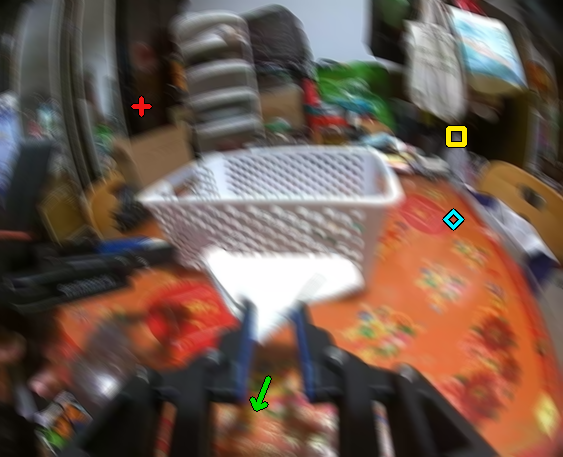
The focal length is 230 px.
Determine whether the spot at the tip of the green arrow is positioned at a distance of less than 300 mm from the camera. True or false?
true

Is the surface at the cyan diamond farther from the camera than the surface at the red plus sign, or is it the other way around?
the surface at the red plus sign

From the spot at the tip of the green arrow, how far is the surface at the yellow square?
around 1031 mm

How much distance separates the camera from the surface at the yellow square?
around 673 mm

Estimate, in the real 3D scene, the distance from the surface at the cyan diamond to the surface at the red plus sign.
around 1351 mm

